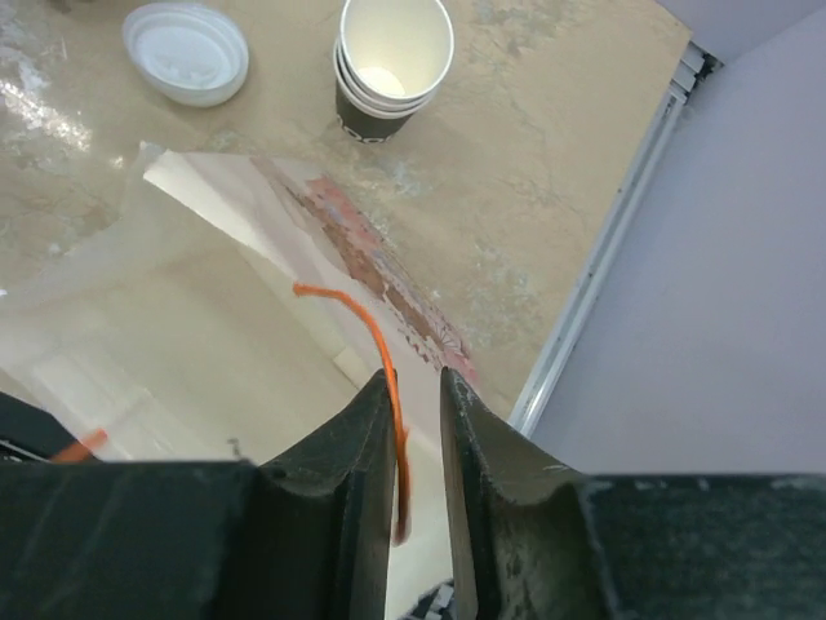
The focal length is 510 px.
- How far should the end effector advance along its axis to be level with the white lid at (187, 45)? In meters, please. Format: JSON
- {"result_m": 0.386}
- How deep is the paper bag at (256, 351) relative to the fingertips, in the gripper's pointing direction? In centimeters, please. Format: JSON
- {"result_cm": 19.4}
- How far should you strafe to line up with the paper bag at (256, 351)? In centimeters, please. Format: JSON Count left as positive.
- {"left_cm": 15.4}
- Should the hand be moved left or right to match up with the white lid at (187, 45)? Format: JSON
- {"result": "left"}
